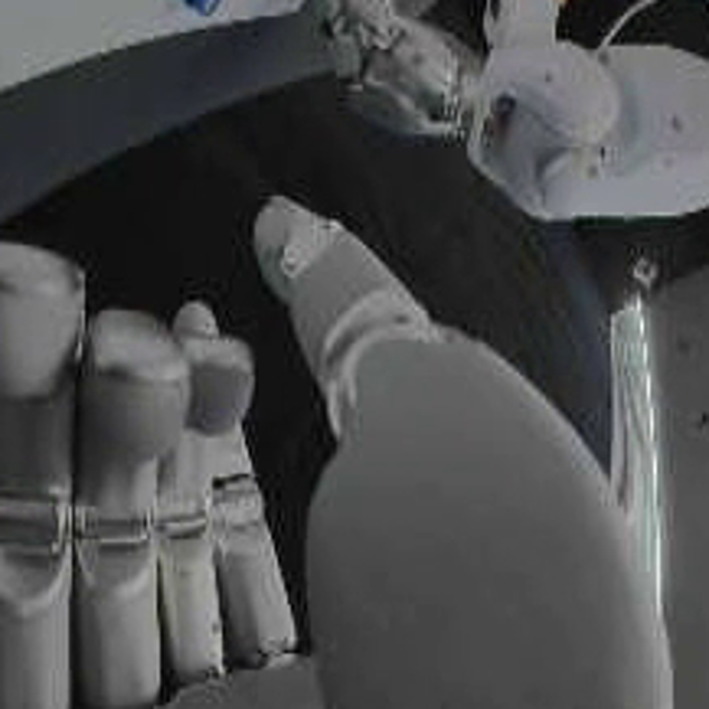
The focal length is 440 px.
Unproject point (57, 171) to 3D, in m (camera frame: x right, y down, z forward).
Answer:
(-0.207, -0.110, 0.258)

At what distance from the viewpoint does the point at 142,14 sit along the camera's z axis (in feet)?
0.670

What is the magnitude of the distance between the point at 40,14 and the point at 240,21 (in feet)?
0.626

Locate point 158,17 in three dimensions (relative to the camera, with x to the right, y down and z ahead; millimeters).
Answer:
(-110, -164, 219)

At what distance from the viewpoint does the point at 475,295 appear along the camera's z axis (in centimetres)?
142.8

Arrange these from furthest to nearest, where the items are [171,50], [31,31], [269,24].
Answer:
1. [269,24]
2. [171,50]
3. [31,31]

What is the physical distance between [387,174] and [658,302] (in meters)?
2.436

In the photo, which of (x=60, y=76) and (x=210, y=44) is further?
(x=210, y=44)

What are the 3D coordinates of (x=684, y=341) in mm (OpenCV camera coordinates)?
(1976, -104, 2253)

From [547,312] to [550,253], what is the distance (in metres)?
0.391

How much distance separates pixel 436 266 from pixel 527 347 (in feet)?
1.927

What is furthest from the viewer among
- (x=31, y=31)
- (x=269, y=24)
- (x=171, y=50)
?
(x=269, y=24)

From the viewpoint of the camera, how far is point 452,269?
1.362m

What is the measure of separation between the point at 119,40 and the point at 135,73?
50mm

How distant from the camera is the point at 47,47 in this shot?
0.531 feet

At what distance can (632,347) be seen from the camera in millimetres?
2550

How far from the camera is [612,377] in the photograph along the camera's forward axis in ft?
8.394

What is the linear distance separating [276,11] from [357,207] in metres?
0.766

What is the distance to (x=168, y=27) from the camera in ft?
0.771

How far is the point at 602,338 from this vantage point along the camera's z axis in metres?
2.616

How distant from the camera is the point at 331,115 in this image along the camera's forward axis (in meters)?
1.102

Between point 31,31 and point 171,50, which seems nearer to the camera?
point 31,31
